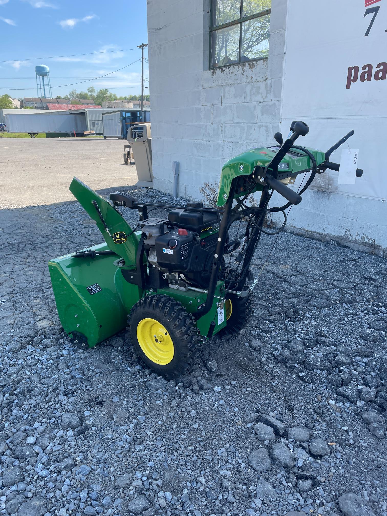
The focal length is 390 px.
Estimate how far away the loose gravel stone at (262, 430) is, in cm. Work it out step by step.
Edge pixels: (253, 430), (273, 430)
Physical size ~ 11.9 cm
Size in the image = 273 - 253 = 20 px
Depth = focal length * physical size / size in the image = 390 * 11.9 / 20 = 232.1 cm
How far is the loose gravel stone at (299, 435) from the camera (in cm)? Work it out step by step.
Edge pixels: (288, 434), (311, 433)
Physical size ~ 13.8 cm
Size in the image = sqrt((311 - 288)**2 + (434 - 433)**2) = 23 px
Depth = focal length * physical size / size in the image = 390 * 13.8 / 23 = 234.0 cm
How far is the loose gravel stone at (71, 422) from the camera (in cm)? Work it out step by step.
Edge pixels: (60, 424), (80, 424)
Physical size ~ 12.4 cm
Size in the image = 80 - 60 = 20 px
Depth = focal length * physical size / size in the image = 390 * 12.4 / 20 = 241.8 cm
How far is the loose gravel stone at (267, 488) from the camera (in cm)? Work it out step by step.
Edge pixels: (263, 478), (263, 498)
Physical size ~ 10.1 cm
Size in the image = 498 - 478 = 20 px
Depth = focal length * physical size / size in the image = 390 * 10.1 / 20 = 196.9 cm
